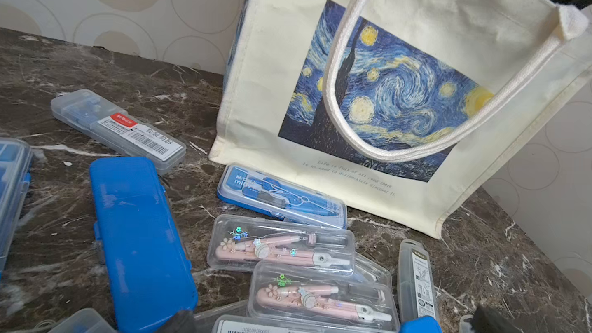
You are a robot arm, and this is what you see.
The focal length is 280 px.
What does the frosted plastic barcode-labelled compass case seen at x=85, y=110 measure across (cm)?
4 centimeters
distance camera the frosted plastic barcode-labelled compass case seen at x=85, y=110
[1] 62 centimeters
[2] 20 centimeters
[3] 29 centimeters
[4] 42 centimeters
[3] 29 centimeters
The canvas bag seen at x=462, y=57 and the plain blue case seen at x=148, y=265: which is further from the camera?
[1] the canvas bag
[2] the plain blue case
[1] the canvas bag
